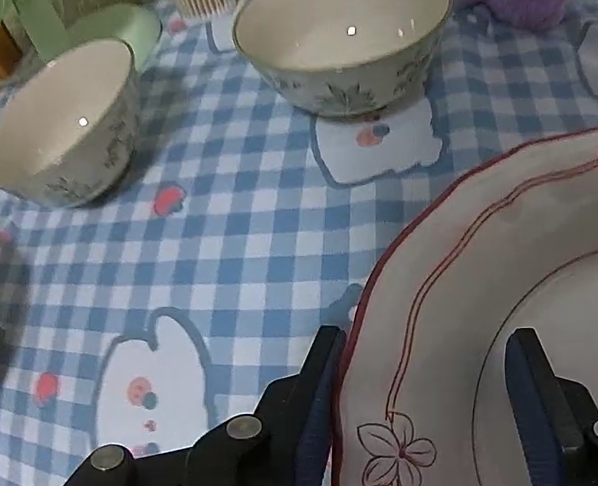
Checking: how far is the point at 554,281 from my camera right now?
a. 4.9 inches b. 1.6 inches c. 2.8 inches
a.
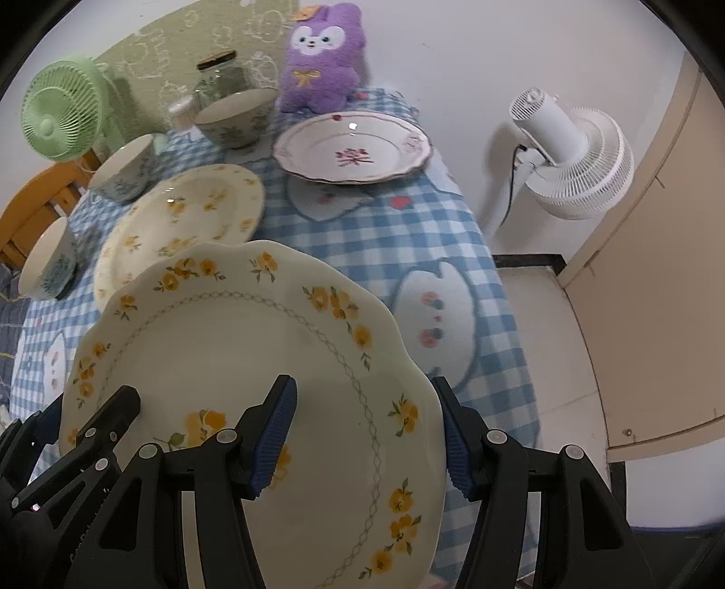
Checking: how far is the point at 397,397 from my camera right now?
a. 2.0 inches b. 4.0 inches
b.
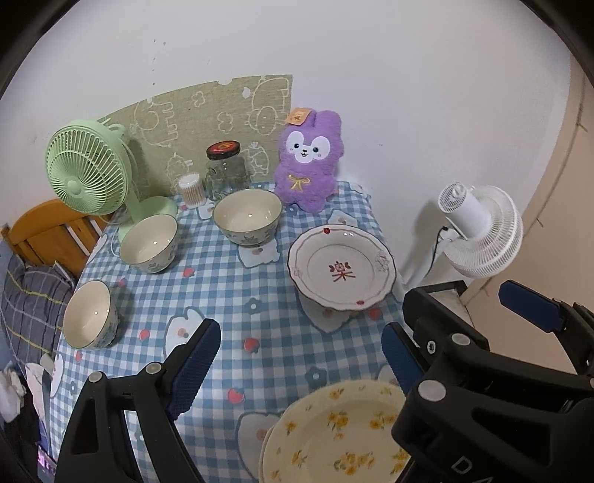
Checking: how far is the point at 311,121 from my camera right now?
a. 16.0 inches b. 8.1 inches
a.
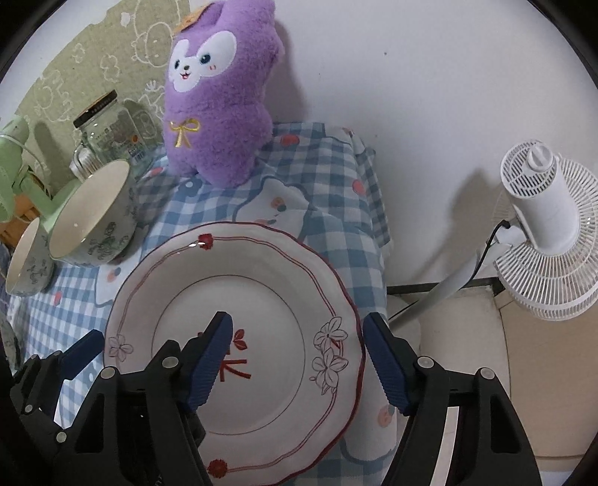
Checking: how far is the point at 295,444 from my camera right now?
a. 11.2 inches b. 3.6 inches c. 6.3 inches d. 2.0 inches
b.
